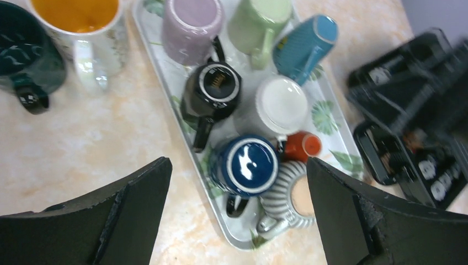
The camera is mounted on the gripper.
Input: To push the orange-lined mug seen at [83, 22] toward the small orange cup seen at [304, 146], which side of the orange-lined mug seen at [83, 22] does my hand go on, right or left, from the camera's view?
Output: left
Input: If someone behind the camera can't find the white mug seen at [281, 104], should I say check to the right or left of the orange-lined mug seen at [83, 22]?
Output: right
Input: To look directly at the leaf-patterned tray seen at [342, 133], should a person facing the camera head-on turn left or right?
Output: left
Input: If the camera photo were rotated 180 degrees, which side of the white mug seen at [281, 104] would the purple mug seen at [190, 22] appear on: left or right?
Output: right
